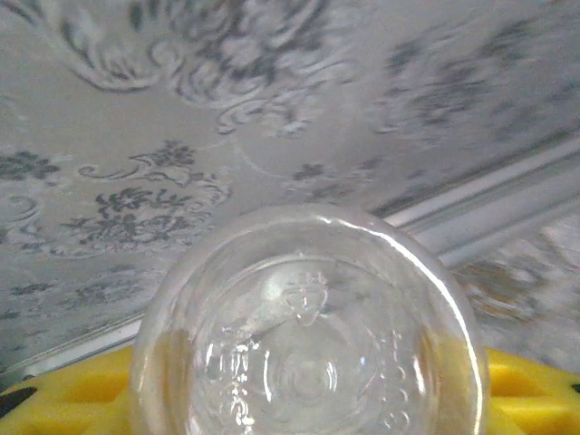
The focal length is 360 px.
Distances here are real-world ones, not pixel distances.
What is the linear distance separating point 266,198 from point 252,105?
62 millimetres

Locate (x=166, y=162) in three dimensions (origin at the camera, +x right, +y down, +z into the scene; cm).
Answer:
(-3.3, -1.4, 9.1)

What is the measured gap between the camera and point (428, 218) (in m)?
0.23

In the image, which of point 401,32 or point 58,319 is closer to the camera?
point 401,32

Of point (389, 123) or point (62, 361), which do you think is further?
point (62, 361)

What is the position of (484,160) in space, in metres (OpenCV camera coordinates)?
(0.115, -0.035, 0.215)

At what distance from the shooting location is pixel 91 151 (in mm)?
77

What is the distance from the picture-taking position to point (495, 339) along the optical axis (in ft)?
0.59

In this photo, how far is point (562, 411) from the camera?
0.183 feet

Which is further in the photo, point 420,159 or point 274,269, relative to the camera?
point 420,159

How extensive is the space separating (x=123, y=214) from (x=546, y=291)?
0.656 feet

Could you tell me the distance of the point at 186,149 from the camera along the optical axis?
89mm

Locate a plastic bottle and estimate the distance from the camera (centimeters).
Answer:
(304, 353), 7.4 centimeters

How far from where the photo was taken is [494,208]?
216 mm

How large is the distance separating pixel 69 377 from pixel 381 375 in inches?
2.38

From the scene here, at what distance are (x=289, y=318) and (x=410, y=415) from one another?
0.098 feet

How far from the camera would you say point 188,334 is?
7.6 centimetres

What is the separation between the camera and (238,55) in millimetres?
67
